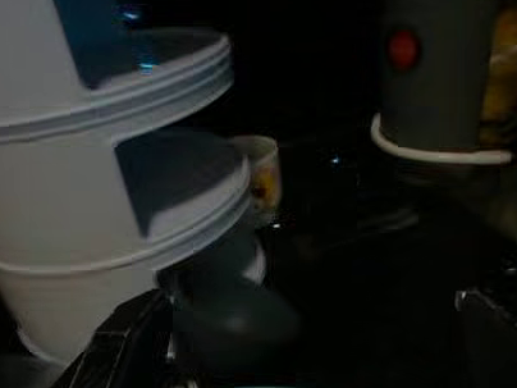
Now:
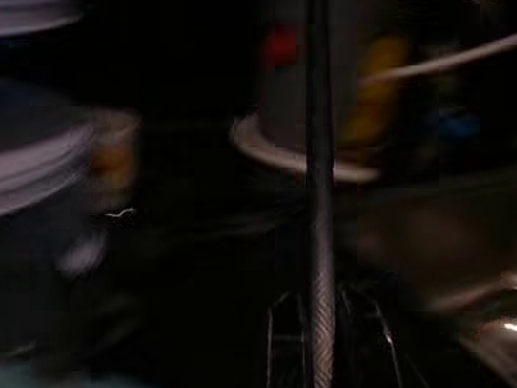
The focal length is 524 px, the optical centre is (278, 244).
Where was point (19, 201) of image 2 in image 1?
[215, 235]
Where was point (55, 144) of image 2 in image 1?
[232, 182]
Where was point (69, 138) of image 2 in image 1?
[239, 173]
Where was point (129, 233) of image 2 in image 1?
[291, 243]
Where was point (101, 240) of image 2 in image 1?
[270, 252]
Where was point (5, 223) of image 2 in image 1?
[206, 253]
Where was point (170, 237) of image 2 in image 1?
[326, 242]
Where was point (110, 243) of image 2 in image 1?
[278, 254]
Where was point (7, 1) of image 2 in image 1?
[193, 86]
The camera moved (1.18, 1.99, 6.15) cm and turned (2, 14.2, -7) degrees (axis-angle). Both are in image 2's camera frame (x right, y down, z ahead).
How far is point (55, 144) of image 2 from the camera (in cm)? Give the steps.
In image 1: (232, 182)
Lens distortion: small
With the camera's turn undone = (232, 182) rotated by (-2, -14.2, 7) degrees = (104, 184)
Parallax in x = 104 - 55 = 49 px
Pixels from centre = 104 - 278 = -174 px
Depth = (focal length * move right - pixels from centre * move ahead) / parallax = (524 * 1.18 - (-174) * 6.15) / 49 = (618.32 - (-1070.1)) / 49 = 1688.42 / 49 = 34.5 cm
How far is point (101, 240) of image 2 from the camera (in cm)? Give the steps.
In image 1: (270, 252)
Lens distortion: small
With the camera's turn undone = (270, 252) rotated by (-2, -14.2, 7) degrees = (135, 262)
Parallax in x = 135 - 101 = 34 px
Pixels from centre = 135 - 278 = -143 px
Depth = (focal length * move right - pixels from centre * move ahead) / parallax = (524 * 1.18 - (-143) * 6.15) / 34 = (618.32 - (-879.45)) / 34 = 1497.77 / 34 = 44.1 cm
